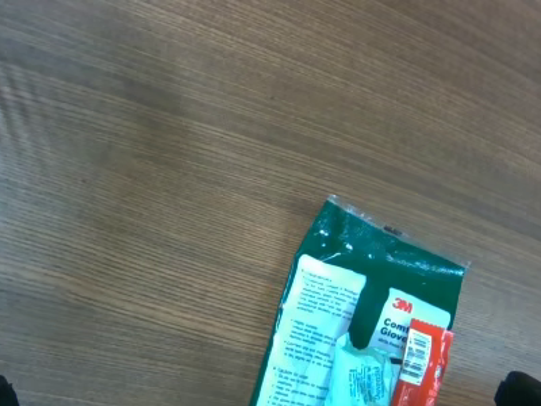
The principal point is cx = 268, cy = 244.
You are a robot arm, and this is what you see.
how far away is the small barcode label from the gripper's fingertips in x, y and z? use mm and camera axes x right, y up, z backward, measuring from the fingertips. (97, -33, -184)
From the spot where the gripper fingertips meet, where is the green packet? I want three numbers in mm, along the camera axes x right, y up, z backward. (74, 7, -218)
